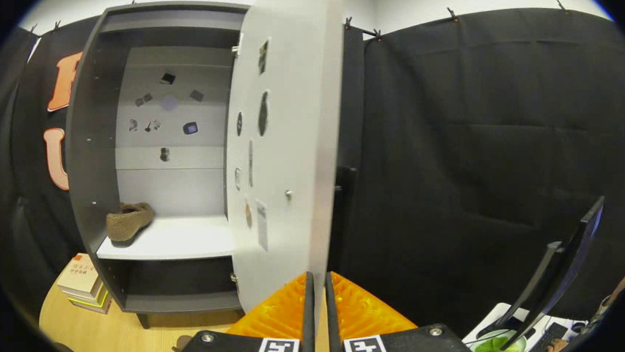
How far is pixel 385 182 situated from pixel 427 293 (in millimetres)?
629

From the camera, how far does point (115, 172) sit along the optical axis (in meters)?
0.531

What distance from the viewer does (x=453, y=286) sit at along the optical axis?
2.486ft

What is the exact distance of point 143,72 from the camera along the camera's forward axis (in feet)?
1.761

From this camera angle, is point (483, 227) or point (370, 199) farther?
point (370, 199)

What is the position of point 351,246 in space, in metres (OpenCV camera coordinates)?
(0.196, 0.402, 1.145)

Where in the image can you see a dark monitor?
(563, 262)

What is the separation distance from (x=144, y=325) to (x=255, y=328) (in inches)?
27.63

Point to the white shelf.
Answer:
(172, 240)

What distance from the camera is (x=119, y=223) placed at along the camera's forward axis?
37.8 centimetres

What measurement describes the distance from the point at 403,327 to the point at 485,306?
97.3cm

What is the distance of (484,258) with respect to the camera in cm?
65.8

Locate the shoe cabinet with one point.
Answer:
(90, 144)

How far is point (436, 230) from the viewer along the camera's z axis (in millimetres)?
856

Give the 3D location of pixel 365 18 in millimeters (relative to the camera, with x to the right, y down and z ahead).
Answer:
(284, -971, 1006)

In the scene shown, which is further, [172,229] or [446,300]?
[446,300]

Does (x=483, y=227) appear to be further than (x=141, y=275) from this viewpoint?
Yes

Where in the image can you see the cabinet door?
[290,122]

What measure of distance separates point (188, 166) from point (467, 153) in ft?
3.066

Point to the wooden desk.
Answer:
[110,342]

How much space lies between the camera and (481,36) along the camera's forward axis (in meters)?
0.561

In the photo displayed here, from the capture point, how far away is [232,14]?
38.6 centimetres
